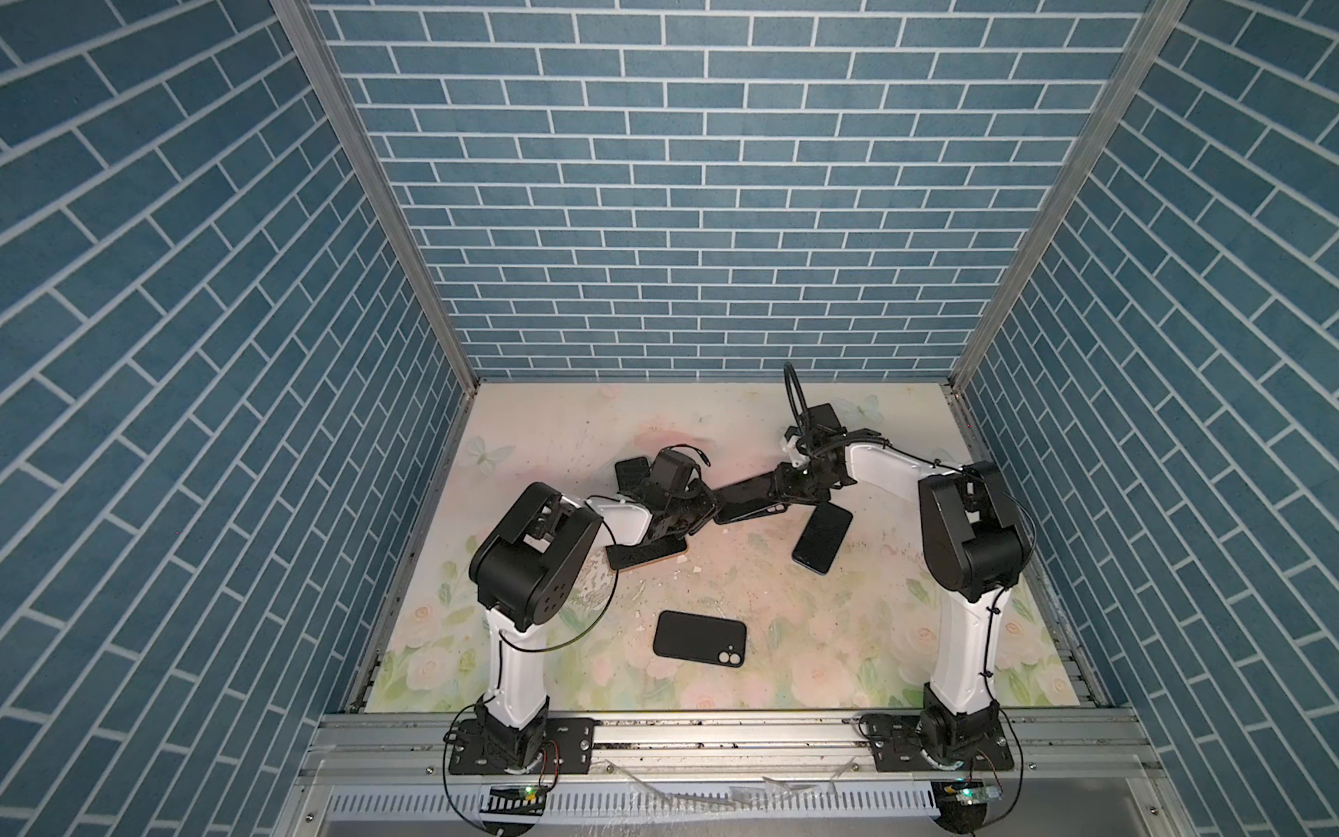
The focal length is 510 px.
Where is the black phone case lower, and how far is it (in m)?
(681, 635), 0.854 m
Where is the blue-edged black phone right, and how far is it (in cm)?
(815, 550), 96.7 cm
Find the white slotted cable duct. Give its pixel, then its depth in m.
(338, 803), 0.712 m
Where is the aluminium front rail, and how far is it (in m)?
(329, 748), 0.757 m
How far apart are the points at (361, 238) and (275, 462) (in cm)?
41.7
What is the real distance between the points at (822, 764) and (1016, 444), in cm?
73.2
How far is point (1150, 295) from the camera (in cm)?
74.3
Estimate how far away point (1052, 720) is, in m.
0.791
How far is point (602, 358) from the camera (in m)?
1.220
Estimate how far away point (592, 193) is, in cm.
92.3
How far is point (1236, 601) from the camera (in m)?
0.632
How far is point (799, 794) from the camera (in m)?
0.719
